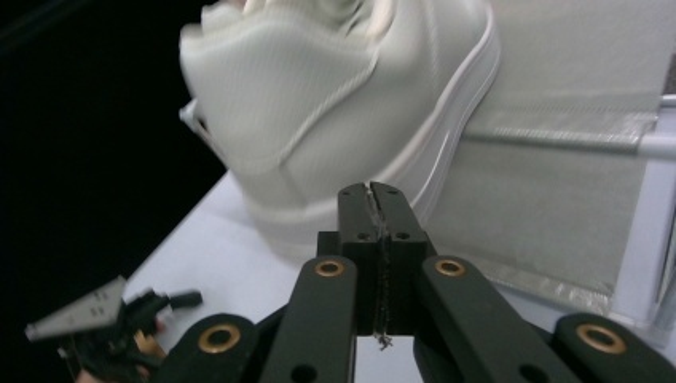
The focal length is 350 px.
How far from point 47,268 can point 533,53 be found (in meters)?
1.365

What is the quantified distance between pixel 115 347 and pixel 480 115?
43.5 centimetres

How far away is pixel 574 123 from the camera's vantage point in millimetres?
174

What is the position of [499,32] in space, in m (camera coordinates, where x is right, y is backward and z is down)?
(0.122, -0.259, -0.119)

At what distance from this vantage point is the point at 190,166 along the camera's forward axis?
129.7 centimetres

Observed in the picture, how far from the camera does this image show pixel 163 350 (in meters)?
0.417

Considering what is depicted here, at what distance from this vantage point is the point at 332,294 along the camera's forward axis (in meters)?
0.063

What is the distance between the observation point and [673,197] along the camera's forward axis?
30.4cm

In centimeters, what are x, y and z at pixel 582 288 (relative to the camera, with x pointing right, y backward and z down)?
(20.4, -28.7, 8.1)

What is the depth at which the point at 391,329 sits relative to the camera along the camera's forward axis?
8.1 cm

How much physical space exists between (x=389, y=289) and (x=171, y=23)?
1.334 m

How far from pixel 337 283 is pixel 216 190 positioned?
0.637m

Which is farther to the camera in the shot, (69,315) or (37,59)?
(37,59)

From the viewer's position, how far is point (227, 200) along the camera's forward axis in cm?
61.9

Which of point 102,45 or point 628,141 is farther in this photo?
point 102,45

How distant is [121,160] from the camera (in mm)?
1148

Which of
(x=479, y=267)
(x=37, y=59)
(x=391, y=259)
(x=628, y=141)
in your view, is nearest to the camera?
(x=391, y=259)
